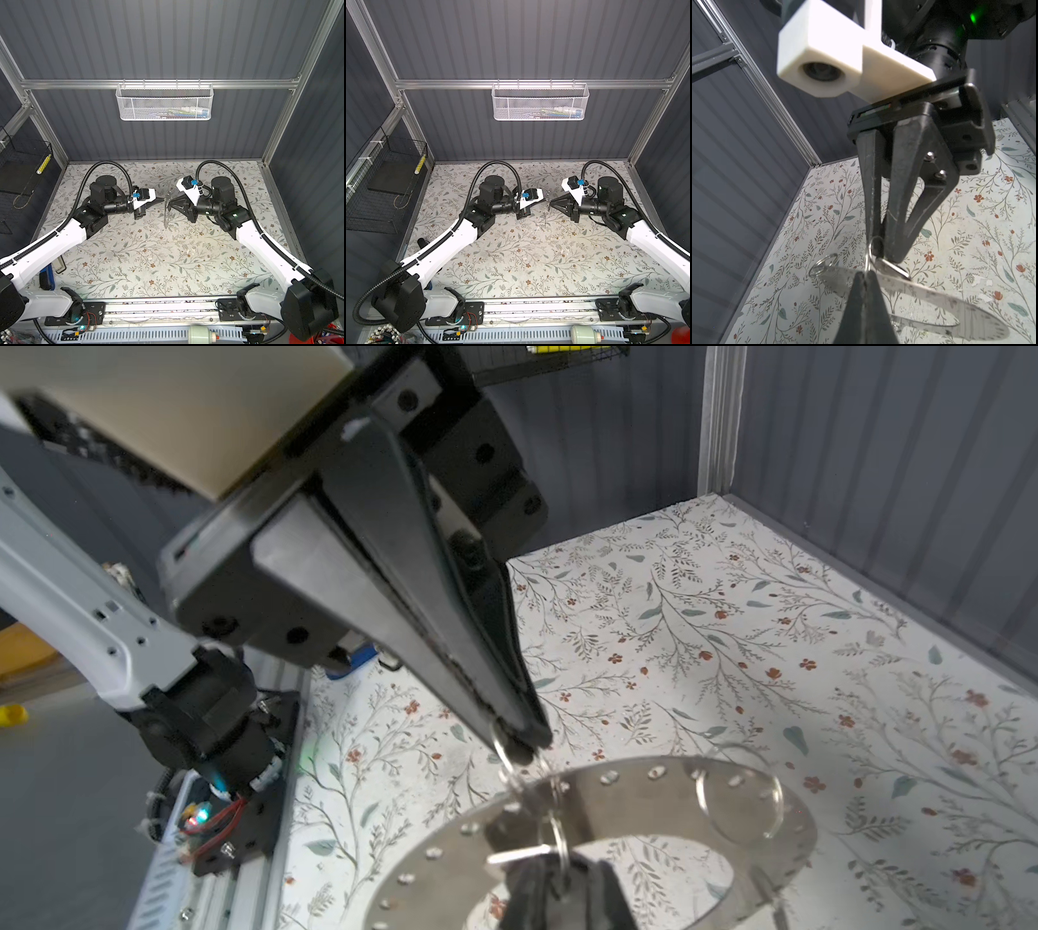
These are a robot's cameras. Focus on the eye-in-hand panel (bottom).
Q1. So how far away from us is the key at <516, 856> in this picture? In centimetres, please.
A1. Around 10 centimeters

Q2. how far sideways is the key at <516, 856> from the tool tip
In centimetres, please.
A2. 1 centimeter to the left

